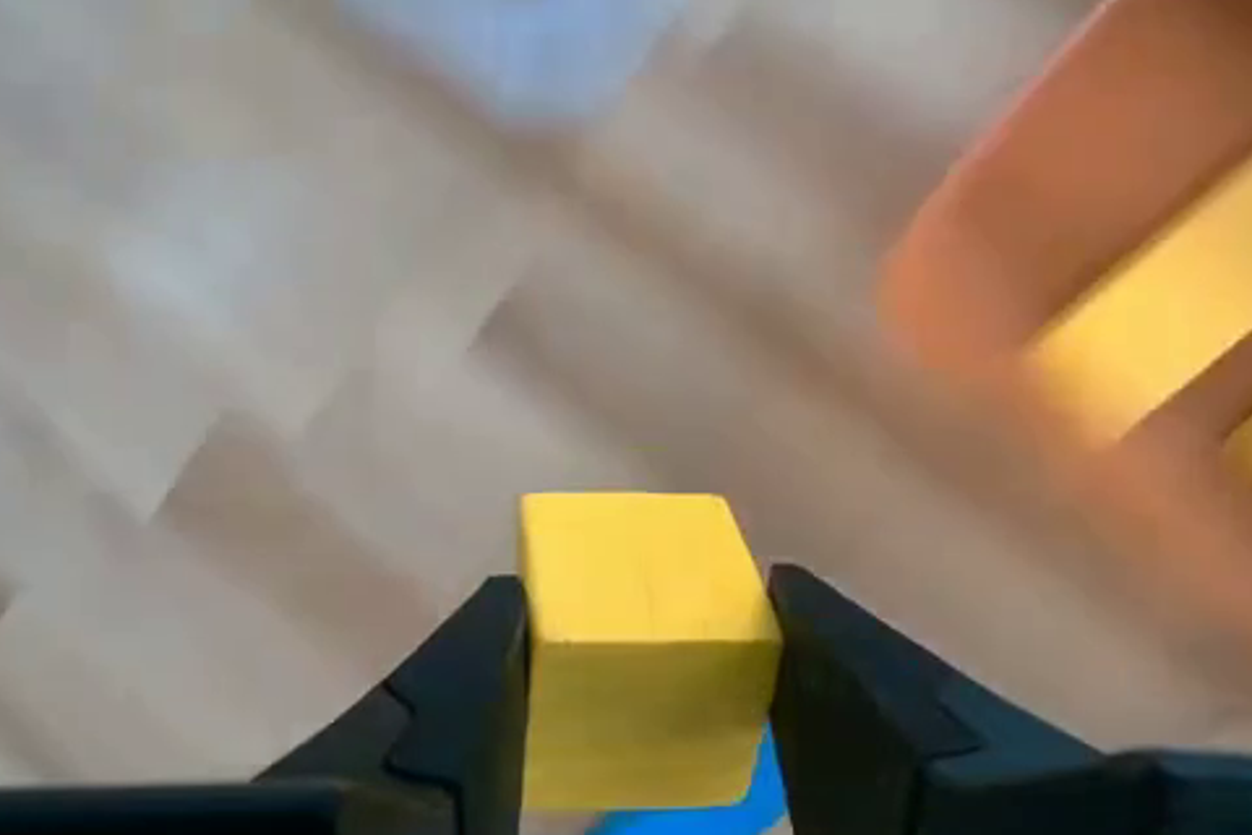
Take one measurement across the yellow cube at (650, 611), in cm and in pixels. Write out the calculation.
Physical span ≈ 3.9 cm
Edge pixels: (649, 493), (653, 806)
Span in the image = sqrt((653 - 649)^2 + (806 - 493)^2) = 313 px
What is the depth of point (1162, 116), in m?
0.212
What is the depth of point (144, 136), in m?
0.240
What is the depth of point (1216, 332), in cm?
19.7
